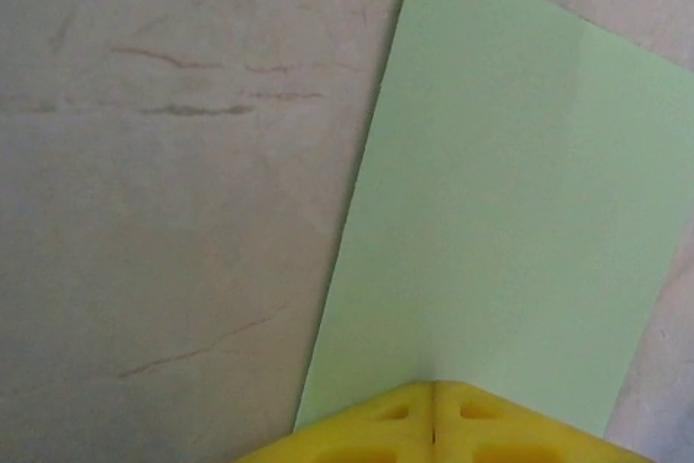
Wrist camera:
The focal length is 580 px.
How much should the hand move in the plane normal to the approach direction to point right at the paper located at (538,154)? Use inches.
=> 0.7 in to the right and 1.5 in up
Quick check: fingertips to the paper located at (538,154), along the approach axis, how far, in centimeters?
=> 1.7 cm
